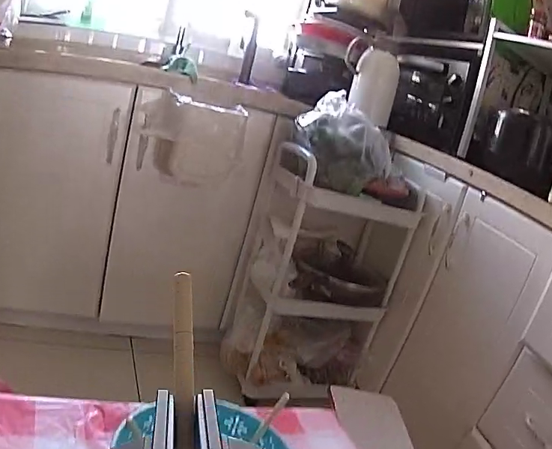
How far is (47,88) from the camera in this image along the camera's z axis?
977 mm

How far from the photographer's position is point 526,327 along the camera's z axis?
0.829m

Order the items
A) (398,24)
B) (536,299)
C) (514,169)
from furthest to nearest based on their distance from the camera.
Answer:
(398,24) → (514,169) → (536,299)

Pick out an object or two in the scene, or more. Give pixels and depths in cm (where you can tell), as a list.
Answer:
- white trolley (323, 281): 114.7 cm
- blue cut-out basket (132, 435)
- wooden chopstick (183, 341): 13.7 cm

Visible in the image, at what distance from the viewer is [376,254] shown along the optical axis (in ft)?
4.373

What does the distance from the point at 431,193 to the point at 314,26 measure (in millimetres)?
666

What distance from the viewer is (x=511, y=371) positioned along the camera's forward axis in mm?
847

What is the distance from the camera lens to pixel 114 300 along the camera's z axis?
123.1 cm

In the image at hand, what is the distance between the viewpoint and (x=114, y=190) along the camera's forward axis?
3.677 ft

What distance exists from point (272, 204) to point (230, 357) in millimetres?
423

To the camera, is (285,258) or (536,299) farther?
(285,258)

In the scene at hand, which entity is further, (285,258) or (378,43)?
(378,43)

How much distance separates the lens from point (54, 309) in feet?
3.865

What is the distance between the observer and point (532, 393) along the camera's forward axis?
2.569 feet

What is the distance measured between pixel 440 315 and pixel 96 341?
96.2 centimetres

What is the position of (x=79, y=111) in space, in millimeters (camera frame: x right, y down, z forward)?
(-461, -286, 1023)

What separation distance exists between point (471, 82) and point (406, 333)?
0.770 metres

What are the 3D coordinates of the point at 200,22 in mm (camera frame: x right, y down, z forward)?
(-249, -763, 1608)
